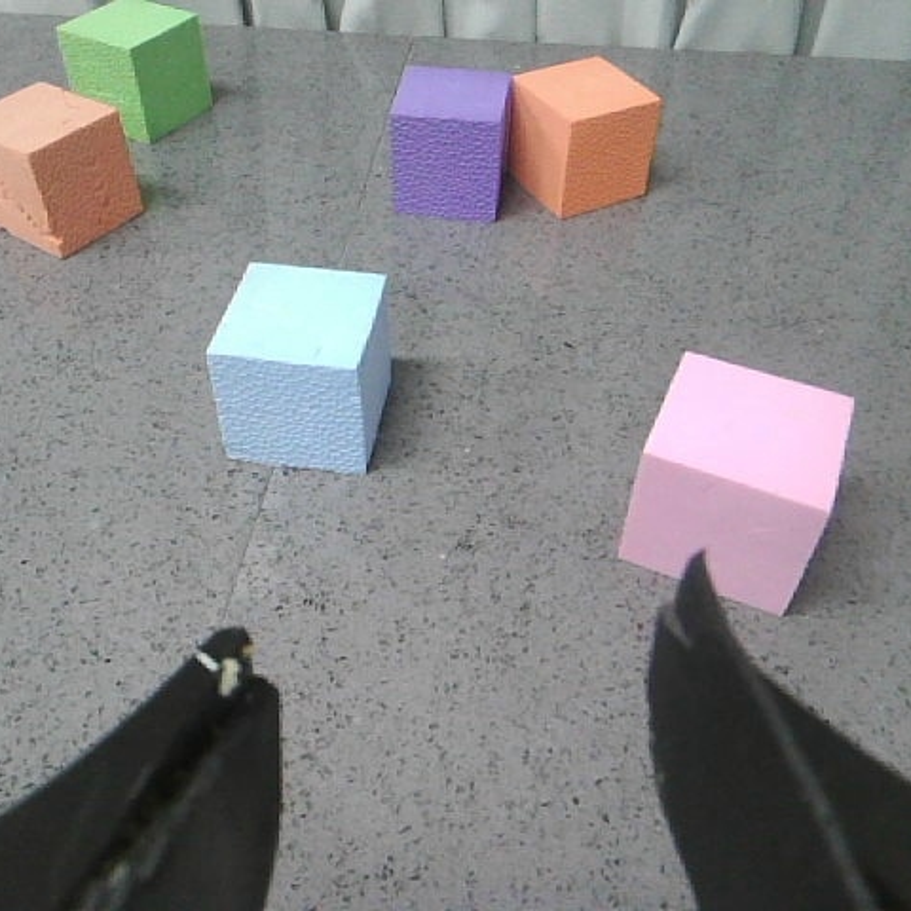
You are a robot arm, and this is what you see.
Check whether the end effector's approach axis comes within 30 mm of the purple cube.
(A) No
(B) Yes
A
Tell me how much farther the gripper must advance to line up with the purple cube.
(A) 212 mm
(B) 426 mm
B
